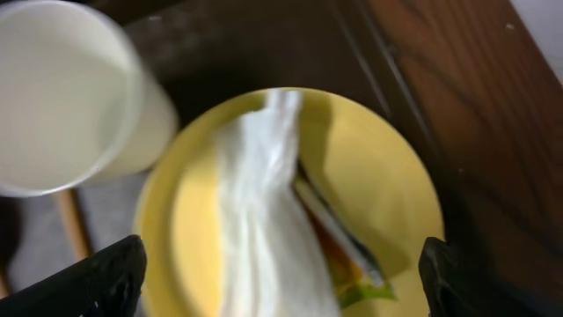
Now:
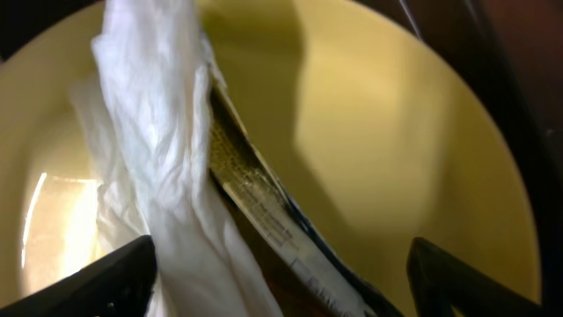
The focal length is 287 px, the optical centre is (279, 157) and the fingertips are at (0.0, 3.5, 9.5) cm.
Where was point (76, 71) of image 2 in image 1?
[218, 124]
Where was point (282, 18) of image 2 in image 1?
[321, 103]
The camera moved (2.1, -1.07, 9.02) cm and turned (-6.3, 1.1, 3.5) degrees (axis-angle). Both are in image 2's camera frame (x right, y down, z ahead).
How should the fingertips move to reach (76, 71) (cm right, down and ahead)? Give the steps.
Match in image 1: (218, 124)
Lens distortion: small
Without the rotation = (218, 124) rotated by (6.3, -1.1, -3.5) degrees = (208, 95)
Shift in x = 208 - 76 = 132 px
Pixels from centre = 208 - 279 = -71 px
Depth = (focal length * move right - pixels from centre * move ahead) / shift = (287 * 2.1 - (-71) * 9.02) / 132 = (602.7 - (-640.42)) / 132 = 1243.12 / 132 = 9.4 cm
Right of the camera = (x - centre x) * depth / focal length = (76 - 279) * 9.4 / 287 = -6.6 cm
Down from the camera = (y - centre y) * depth / focal length = (71 - 157) * 9.4 / 287 = -2.8 cm
From the fingertips = (right, down, depth) - fingertips = (-6.6, -2.8, 9.4) - (0.0, 3.5, 9.5) = (-6.6, -6.3, -0.1) cm
Between the fingers? no
